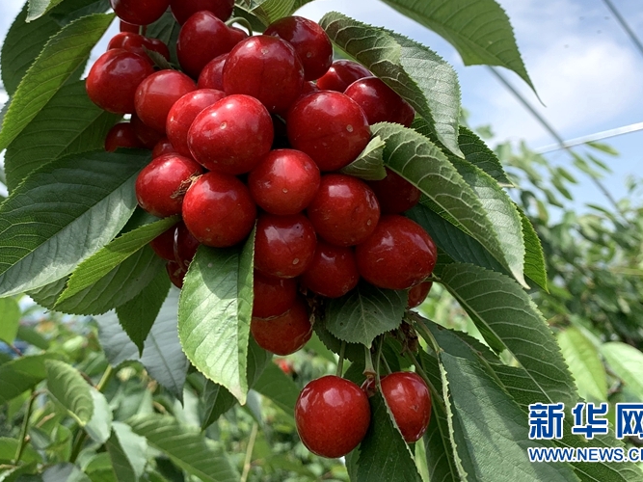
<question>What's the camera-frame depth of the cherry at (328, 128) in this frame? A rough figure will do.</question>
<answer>From where the picture was taken, the cherry at (328, 128) is about 24 cm away.</answer>
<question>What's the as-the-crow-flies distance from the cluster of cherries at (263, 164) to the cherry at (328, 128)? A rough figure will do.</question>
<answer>Taking depth into account, the cluster of cherries at (263, 164) and the cherry at (328, 128) are 2 cm apart.</answer>
